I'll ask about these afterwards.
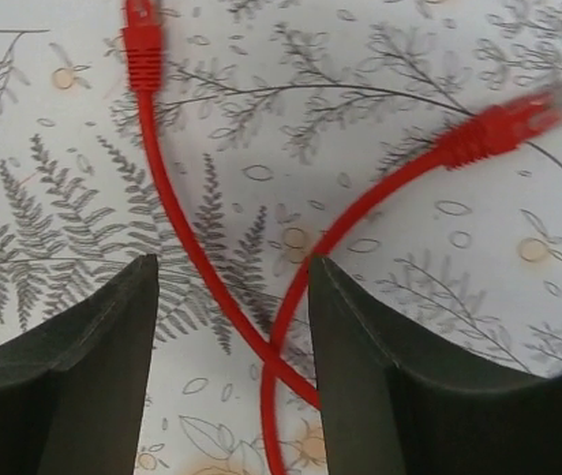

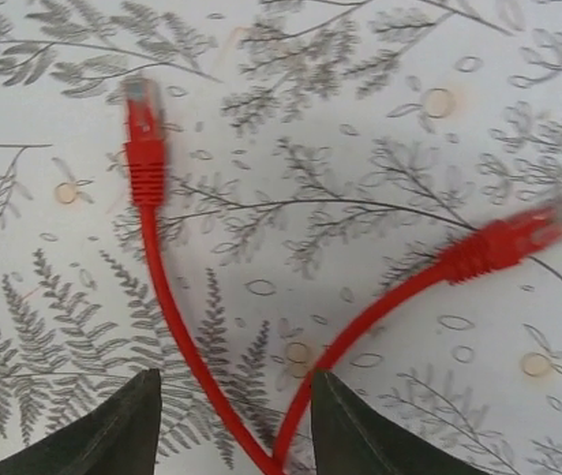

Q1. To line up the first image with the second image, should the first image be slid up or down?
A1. down

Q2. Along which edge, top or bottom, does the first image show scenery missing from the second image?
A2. bottom

